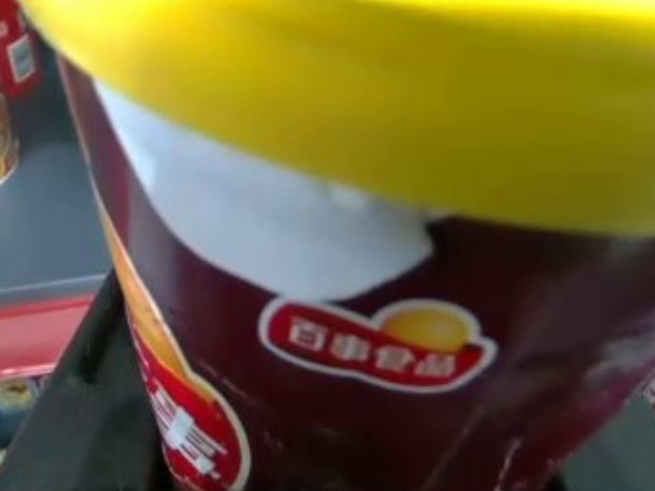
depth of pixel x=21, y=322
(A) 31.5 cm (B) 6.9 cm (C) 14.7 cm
A
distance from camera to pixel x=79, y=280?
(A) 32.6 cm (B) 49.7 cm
A
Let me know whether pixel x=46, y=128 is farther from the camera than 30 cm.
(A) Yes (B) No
A
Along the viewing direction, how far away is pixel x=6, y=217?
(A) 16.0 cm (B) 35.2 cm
B
